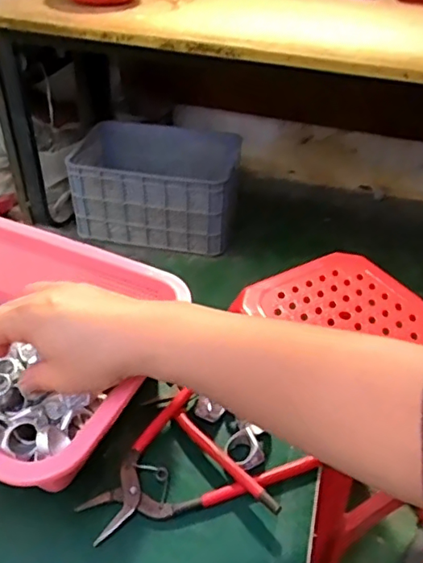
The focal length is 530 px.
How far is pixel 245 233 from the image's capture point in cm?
191.4

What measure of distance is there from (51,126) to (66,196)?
24.0cm

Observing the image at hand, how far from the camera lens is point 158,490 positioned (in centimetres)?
36.5

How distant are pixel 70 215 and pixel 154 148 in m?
0.367

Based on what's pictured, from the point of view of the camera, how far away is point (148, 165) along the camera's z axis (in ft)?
5.858

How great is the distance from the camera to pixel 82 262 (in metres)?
0.455

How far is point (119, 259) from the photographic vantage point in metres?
0.439

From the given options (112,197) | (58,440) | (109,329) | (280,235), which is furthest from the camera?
(280,235)

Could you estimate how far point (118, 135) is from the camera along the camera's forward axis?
174.4 centimetres

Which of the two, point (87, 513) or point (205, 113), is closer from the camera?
point (87, 513)

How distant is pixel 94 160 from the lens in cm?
175.2

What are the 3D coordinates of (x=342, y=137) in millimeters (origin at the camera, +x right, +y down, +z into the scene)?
(461, -510, 1877)

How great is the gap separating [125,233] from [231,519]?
4.672 ft

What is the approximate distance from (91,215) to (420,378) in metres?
1.507

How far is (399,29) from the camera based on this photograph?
140.7 centimetres

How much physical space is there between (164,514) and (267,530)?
0.067 meters

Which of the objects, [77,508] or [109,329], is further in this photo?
[77,508]

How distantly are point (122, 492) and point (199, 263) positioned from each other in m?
1.228

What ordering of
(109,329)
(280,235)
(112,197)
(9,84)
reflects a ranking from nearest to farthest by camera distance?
(109,329)
(9,84)
(112,197)
(280,235)

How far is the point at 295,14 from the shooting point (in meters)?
1.540

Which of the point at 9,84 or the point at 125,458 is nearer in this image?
the point at 125,458

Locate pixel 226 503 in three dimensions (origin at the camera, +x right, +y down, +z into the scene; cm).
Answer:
(1.0, 14.8, 36.1)

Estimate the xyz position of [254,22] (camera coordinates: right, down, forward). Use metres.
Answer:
(0.129, -0.779, 1.588)
